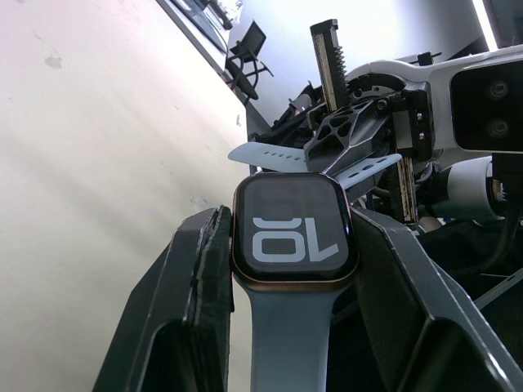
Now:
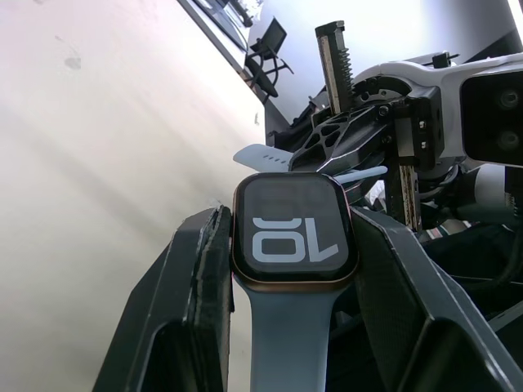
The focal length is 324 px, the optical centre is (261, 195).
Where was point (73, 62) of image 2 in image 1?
[53, 62]
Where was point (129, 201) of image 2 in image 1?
[115, 201]
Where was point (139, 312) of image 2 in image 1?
on the gripper
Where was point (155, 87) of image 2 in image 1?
[138, 88]
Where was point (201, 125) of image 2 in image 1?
[184, 126]
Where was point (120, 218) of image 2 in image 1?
[106, 218]
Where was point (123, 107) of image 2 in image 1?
[106, 108]
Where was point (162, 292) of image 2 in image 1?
on the gripper
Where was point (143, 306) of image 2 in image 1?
on the gripper
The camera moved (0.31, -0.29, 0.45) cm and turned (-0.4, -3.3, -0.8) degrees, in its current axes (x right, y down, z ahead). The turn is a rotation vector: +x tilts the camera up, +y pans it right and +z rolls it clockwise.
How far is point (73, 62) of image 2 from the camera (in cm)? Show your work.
Match in image 1: (53, 62)
Lens distortion: small
Corrected for the turn = (53, 62) rotated by (0.4, 3.3, 0.8) degrees = (80, 61)
Parallax in x = 80 − 73 = 7 px, too small to triangulate
Depth ≈ 25.6 cm
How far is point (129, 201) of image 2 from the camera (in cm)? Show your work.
Match in image 1: (115, 201)
Lens distortion: small
Corrected for the turn = (115, 201) rotated by (0.4, 3.3, 0.8) degrees = (137, 197)
Parallax in x = 137 − 129 = 8 px, too small to triangulate
Depth ≈ 22.2 cm
